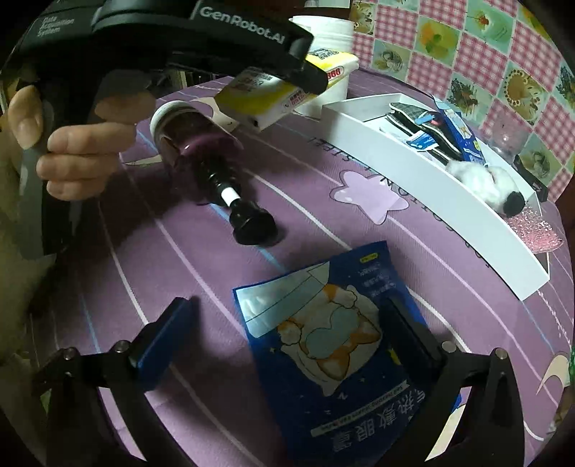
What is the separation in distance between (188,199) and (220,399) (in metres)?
0.141

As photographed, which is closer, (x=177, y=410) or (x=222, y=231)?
(x=177, y=410)

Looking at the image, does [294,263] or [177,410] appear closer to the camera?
[177,410]

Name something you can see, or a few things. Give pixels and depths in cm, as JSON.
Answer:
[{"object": "blue eye-mask pouch", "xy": [334, 345], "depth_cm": 10.1}, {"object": "dark bottle", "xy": [205, 162], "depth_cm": 12.6}]

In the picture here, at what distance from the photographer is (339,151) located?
0.205 m

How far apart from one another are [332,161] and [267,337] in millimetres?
160

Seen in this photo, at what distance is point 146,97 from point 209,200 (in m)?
0.081

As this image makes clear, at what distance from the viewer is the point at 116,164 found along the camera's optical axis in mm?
88

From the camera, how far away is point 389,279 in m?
0.122

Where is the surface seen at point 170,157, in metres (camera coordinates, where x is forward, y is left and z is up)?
(0.127, 0.076, 0.053)

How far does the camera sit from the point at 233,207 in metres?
0.114

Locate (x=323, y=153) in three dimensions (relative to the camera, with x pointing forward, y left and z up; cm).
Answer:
(20.2, -3.8, 8.1)

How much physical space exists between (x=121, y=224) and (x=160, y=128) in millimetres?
86

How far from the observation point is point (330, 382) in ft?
0.295

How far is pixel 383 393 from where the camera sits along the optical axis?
3.31 inches

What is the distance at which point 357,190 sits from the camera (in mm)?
171

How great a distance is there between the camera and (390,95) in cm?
24.7
